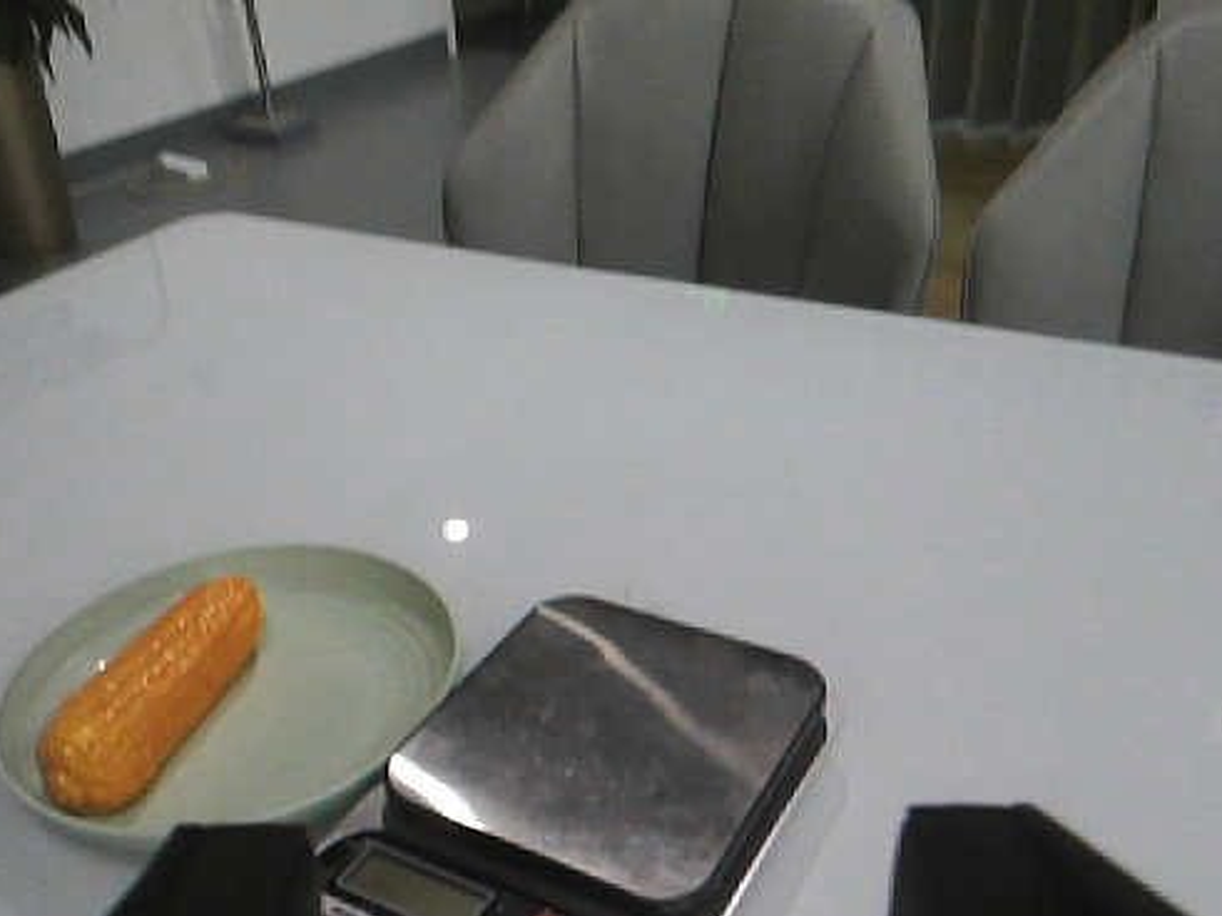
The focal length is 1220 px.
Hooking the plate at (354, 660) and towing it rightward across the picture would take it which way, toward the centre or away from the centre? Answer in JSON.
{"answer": "toward the centre"}
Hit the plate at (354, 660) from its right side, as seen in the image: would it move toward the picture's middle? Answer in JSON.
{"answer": "no"}
